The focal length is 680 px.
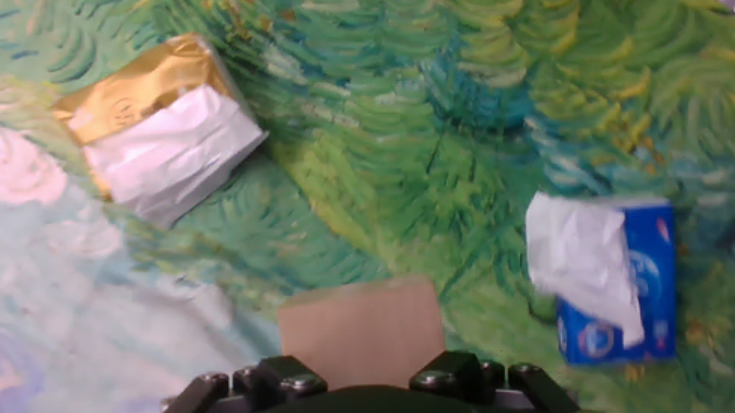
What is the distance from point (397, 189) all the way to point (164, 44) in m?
0.23

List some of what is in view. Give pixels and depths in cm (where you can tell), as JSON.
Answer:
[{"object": "packet", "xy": [164, 126], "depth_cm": 52.9}, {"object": "pouch", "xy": [606, 280], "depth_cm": 55.6}, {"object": "block", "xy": [362, 332]}]

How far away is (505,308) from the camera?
24.34 inches

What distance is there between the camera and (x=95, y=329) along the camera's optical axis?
620 millimetres

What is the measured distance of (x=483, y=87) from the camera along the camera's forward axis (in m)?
0.58

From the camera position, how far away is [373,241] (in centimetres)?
60.9

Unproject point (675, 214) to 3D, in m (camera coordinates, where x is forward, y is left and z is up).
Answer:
(0.601, -0.273, -0.007)

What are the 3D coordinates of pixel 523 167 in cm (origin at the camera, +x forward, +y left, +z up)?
(59.6, -13.8, 3.5)

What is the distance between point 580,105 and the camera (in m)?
0.59

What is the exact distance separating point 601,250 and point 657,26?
0.20 metres

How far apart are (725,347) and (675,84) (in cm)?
24.5

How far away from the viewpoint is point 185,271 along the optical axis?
0.61 metres

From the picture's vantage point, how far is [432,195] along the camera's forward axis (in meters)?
0.60

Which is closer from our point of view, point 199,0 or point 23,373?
point 199,0

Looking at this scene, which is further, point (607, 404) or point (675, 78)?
point (607, 404)

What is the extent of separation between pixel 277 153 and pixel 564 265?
262 millimetres

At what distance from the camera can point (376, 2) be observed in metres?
0.57
